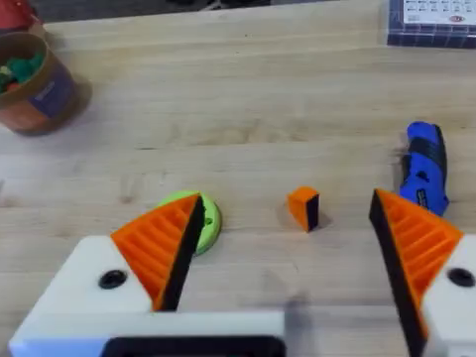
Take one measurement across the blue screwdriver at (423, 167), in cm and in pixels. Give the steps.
Actual span ≈ 5.3 cm
Edges: (401, 165), (446, 169)
Span in pixels = √((446 - 401)² + (169 - 165)²) = 45 px
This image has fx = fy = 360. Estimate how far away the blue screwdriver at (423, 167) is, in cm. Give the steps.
Depth = focal length × actual span / span in pixels = 360 × 5.3 / 45 = 42.4 cm
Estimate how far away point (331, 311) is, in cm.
40.7
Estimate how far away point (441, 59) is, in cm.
57.7
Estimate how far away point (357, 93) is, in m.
0.56
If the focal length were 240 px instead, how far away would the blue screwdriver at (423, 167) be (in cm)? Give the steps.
Depth = focal length × actual span / span in pixels = 240 × 5.3 / 45 = 28.3 cm
